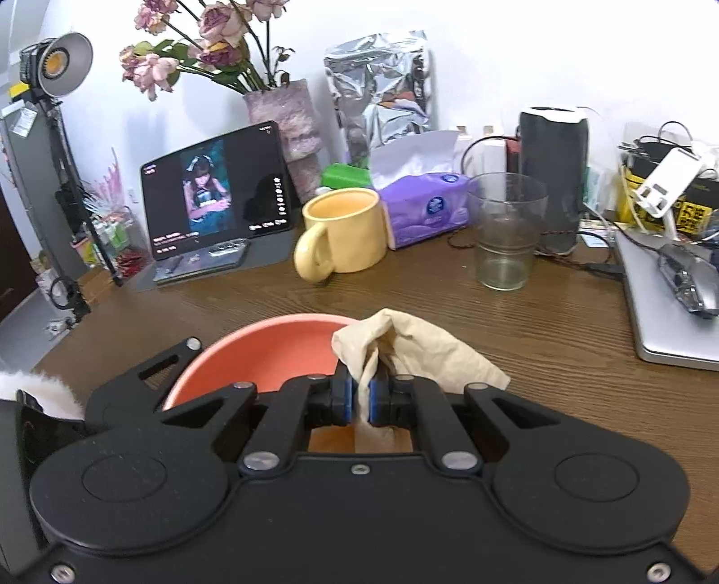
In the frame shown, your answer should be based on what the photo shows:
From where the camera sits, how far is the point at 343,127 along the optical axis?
0.579 m

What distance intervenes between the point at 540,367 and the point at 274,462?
0.261 metres

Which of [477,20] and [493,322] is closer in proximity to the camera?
[493,322]

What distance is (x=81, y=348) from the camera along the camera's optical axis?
15.17 inches

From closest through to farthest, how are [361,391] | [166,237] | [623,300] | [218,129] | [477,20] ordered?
[361,391] → [623,300] → [477,20] → [166,237] → [218,129]

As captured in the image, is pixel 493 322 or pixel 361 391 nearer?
pixel 361 391

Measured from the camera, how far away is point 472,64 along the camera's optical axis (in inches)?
17.42

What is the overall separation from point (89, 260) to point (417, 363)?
2546mm

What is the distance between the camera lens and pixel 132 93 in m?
0.950

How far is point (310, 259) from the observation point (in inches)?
14.34

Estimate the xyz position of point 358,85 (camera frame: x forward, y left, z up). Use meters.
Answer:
(0.513, 0.006, 0.351)

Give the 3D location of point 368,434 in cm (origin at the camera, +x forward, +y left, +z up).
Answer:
(10.8, -0.2, -5.1)

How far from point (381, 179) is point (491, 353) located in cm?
26.8

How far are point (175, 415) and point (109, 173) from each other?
201.4 cm

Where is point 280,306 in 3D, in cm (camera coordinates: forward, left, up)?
(38.6, 9.6, -2.4)

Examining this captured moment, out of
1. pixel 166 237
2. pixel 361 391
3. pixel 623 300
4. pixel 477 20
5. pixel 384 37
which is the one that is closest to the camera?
pixel 361 391

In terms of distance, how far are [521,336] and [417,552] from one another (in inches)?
11.17

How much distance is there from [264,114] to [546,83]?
18.87 inches

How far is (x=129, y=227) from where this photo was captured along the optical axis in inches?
59.08

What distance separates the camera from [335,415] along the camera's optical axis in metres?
0.094

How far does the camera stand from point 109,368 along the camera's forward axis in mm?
340

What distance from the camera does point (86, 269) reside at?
6.157 ft

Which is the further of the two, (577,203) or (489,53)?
(489,53)
